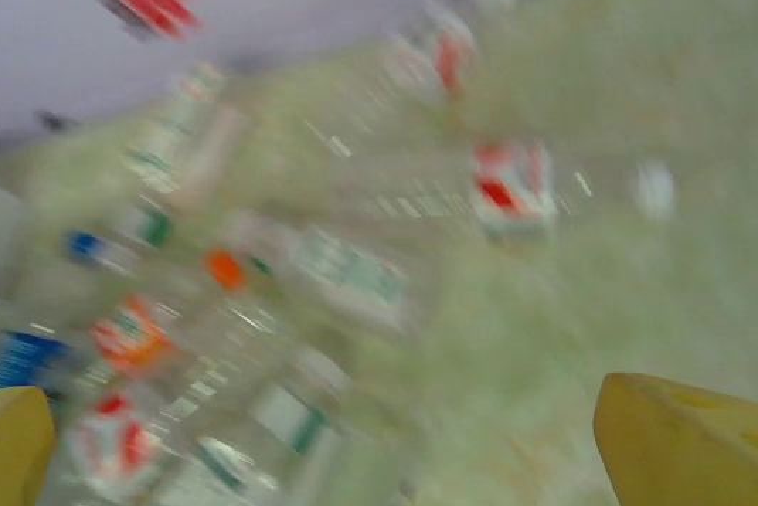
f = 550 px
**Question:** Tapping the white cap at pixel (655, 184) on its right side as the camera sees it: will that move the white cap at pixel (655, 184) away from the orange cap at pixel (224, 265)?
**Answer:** no

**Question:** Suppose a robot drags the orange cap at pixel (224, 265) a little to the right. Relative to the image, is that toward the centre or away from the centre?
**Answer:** toward the centre

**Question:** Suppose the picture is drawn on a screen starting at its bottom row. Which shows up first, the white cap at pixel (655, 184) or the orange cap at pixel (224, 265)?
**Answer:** the orange cap

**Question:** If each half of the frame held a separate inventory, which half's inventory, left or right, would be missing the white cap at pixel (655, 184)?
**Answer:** left

